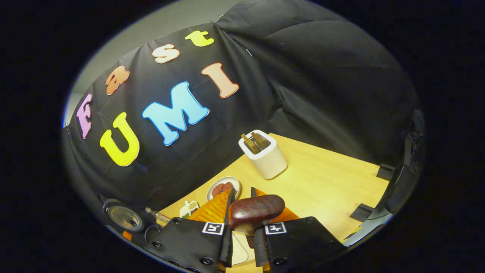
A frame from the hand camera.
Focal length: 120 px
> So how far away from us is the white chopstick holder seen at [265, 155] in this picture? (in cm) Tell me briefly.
Roughly 43.3 cm.
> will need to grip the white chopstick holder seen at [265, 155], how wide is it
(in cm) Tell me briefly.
It measures about 12.3 cm.
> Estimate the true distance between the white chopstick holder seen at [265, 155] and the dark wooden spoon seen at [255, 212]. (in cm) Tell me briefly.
My estimate is 37.9 cm.
